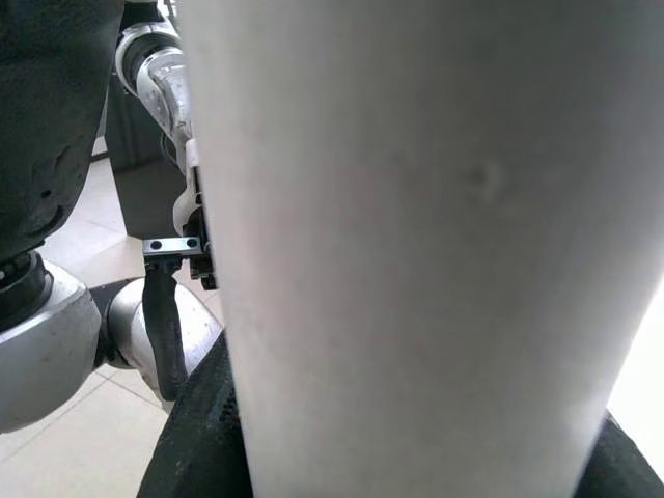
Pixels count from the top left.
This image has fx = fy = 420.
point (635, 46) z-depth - 3.8 centimetres
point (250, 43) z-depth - 4.4 centimetres
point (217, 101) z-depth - 4.9 centimetres
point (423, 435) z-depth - 5.6 centimetres
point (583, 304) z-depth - 4.8 centimetres
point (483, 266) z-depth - 4.6 centimetres
